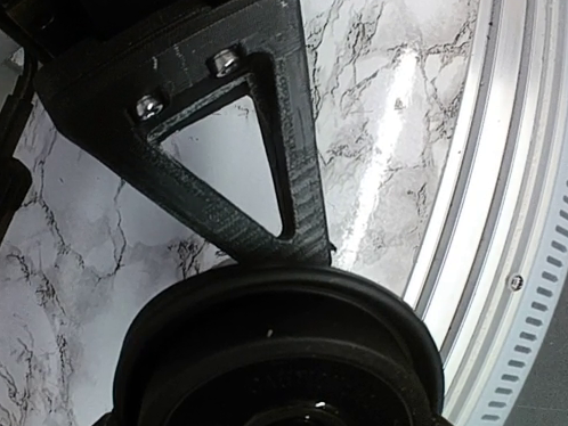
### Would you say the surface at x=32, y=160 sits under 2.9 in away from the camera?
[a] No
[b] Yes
a

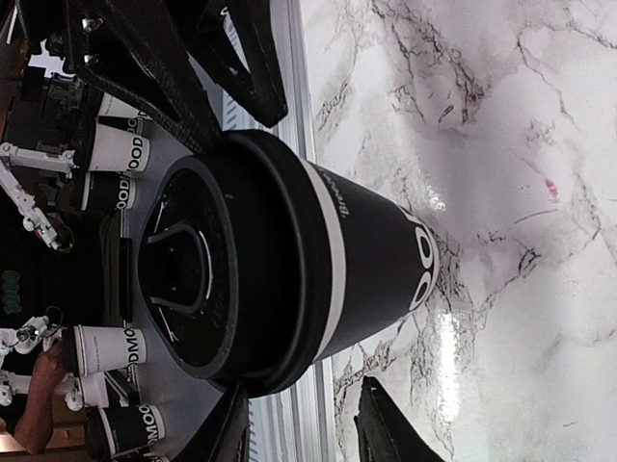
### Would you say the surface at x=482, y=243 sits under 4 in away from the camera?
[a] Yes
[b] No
b

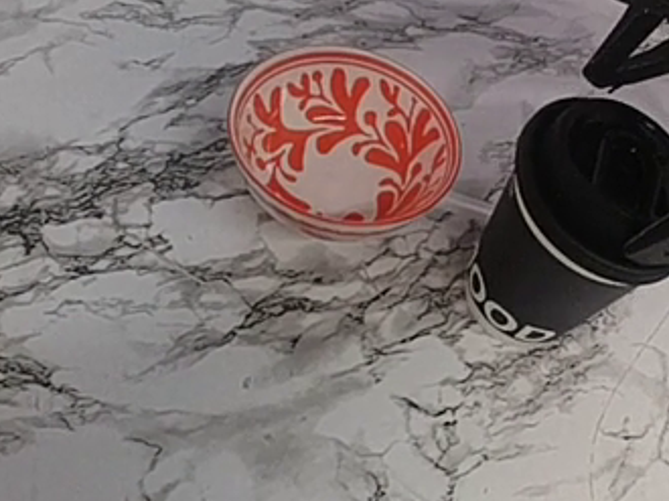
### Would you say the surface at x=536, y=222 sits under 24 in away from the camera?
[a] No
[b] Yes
b

